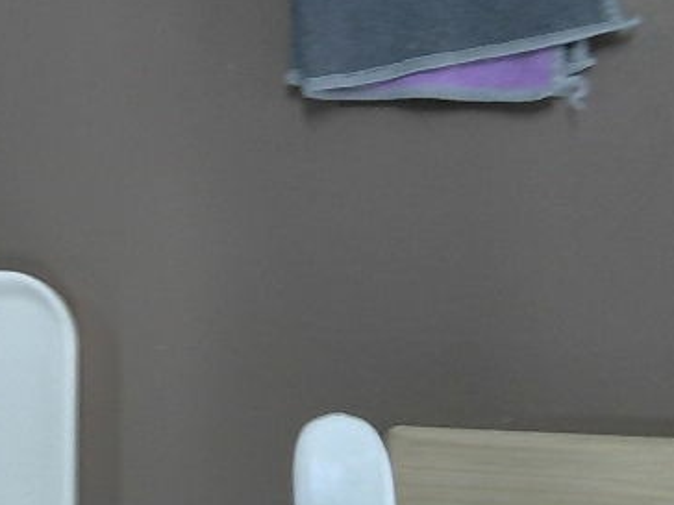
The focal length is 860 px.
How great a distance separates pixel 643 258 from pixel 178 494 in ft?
0.716

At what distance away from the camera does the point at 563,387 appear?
0.348m

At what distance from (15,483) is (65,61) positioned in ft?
0.651

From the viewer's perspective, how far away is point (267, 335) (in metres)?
0.371

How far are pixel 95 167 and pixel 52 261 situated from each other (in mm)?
48

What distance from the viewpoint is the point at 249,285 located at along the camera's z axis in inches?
14.72

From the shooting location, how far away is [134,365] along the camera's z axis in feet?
1.248

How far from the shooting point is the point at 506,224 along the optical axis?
14.05 inches

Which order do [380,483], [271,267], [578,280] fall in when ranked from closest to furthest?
[380,483]
[578,280]
[271,267]

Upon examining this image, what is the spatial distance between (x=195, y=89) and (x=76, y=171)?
0.068 m

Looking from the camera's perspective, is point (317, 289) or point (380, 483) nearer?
point (380, 483)

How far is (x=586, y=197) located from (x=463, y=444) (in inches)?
4.35

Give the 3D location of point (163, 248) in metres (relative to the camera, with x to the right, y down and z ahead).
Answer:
(-0.078, -0.002, 0.382)

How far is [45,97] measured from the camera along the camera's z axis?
0.397m

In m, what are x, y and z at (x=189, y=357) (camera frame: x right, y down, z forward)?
(-0.065, 0.047, 0.376)

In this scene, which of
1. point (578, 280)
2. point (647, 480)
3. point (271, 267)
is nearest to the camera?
point (647, 480)

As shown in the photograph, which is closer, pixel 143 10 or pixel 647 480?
pixel 647 480

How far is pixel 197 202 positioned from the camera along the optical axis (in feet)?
1.248

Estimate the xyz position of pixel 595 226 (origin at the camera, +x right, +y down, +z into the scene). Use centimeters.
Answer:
(10.3, -1.0, 35.1)

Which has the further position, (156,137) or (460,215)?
(156,137)

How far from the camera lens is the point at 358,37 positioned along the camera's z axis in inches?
14.27

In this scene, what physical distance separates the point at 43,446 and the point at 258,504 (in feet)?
0.341

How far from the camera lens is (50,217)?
0.392 metres
